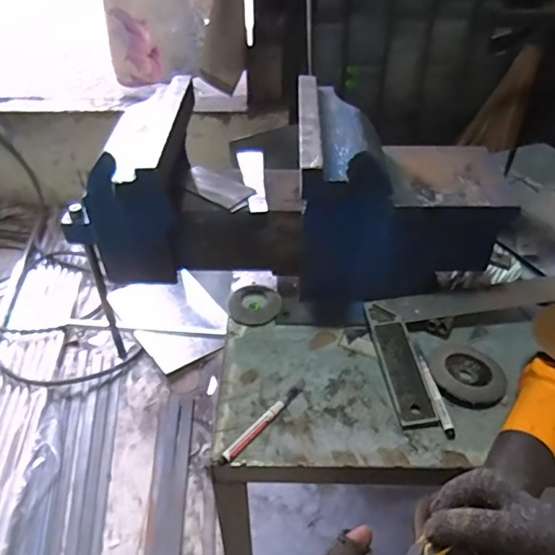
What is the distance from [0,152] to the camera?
1724 mm

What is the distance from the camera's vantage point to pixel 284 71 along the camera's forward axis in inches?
62.60

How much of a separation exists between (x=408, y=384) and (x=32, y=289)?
49.01 inches

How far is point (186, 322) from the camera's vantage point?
4.846 ft

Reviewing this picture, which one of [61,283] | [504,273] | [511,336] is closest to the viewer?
[511,336]

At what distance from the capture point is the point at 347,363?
674 mm

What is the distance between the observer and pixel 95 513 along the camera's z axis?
3.479ft

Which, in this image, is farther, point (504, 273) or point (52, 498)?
point (52, 498)

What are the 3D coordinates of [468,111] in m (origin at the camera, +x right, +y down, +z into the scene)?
(0.621, -0.539, 1.674)

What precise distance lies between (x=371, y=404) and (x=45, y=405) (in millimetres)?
917

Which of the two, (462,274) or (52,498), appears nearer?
(462,274)

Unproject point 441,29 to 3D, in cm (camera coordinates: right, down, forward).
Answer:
(50.4, -76.0, 157.9)

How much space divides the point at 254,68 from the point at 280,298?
110.5 cm

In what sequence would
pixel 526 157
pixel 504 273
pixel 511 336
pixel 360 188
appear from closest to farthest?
pixel 360 188 < pixel 511 336 < pixel 504 273 < pixel 526 157

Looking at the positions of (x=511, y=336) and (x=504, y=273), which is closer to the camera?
(x=511, y=336)

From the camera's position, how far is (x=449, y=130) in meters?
1.695

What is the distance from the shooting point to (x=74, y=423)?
1.204 meters

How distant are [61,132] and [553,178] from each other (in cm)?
145.2

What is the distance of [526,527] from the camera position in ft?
1.232

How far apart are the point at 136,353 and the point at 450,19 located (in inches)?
53.07

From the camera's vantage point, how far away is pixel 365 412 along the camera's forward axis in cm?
61.4

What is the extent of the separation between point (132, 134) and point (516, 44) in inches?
53.48

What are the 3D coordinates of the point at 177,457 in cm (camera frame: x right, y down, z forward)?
(-22.2, 40.0, 114.3)
